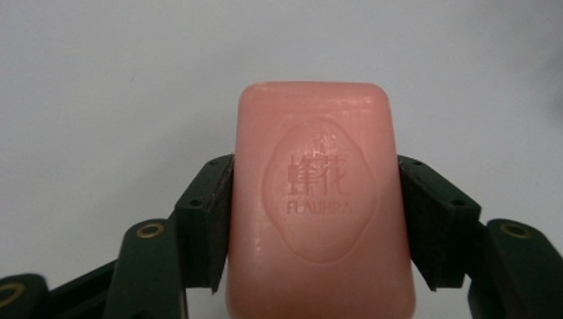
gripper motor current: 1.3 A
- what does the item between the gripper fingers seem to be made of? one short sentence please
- it seems to be made of solid soap.
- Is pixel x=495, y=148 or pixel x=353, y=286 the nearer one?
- Going with pixel x=353, y=286.
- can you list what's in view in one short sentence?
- there's a pink bar of soap held between two dark gripper fingers over a plain whitish surface.
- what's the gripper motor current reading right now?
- 1.3 A
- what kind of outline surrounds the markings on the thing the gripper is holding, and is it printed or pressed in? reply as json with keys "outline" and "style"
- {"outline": "oval", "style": "pressed in"}
